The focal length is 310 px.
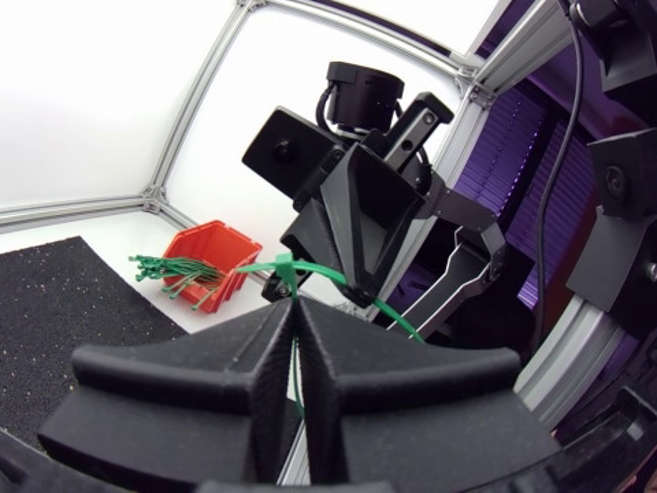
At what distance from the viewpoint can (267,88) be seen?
2.558 feet

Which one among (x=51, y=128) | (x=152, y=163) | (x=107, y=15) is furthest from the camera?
(x=152, y=163)

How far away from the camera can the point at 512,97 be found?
2154 mm

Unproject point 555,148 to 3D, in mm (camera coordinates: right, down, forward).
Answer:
(1963, -771, 2037)

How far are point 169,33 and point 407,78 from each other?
63.8 centimetres

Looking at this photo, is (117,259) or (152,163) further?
(152,163)

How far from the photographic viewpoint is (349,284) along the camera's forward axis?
110 millimetres

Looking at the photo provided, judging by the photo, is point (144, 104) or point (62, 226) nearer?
point (62, 226)

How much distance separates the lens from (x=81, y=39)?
35.8 cm

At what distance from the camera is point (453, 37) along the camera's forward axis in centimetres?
55.9

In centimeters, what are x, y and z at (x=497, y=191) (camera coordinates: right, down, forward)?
(147.1, -44.6, 237.1)

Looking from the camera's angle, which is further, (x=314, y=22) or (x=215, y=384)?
(x=314, y=22)

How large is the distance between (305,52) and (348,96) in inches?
26.53

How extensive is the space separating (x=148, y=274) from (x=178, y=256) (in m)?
0.140

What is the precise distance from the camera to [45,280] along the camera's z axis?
368mm

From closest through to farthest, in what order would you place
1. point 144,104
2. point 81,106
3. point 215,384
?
point 215,384 < point 81,106 < point 144,104

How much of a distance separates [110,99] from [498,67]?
88.8cm

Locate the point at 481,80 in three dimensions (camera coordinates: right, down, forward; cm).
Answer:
(38.5, -39.2, 61.4)

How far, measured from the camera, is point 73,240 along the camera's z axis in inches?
19.53

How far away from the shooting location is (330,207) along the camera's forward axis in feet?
0.469

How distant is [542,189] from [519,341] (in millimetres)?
1560

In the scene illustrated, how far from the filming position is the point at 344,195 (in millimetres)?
137

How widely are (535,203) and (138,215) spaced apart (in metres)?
2.715
